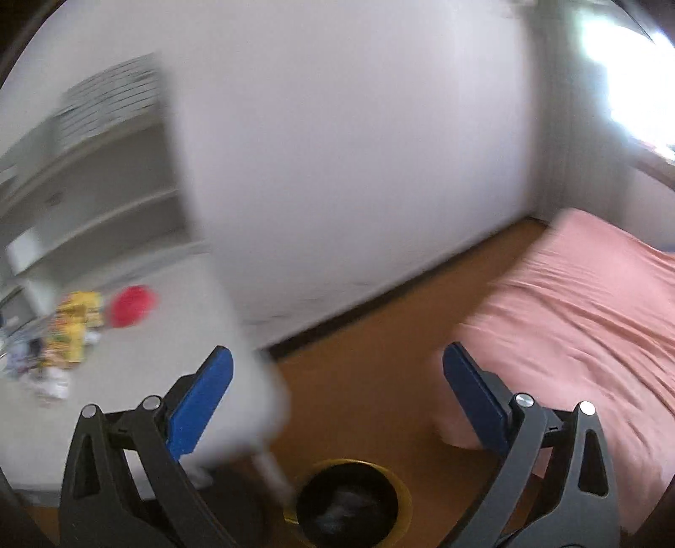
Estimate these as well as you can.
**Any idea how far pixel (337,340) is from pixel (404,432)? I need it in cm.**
Roughly 52.8 cm.

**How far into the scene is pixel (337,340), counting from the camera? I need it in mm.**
Roughly 1168 mm from the viewpoint.

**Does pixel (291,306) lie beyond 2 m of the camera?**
No

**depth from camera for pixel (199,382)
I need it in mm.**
Roughly 76 mm.

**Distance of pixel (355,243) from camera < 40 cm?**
No

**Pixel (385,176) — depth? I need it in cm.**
It's about 94.3 cm away.

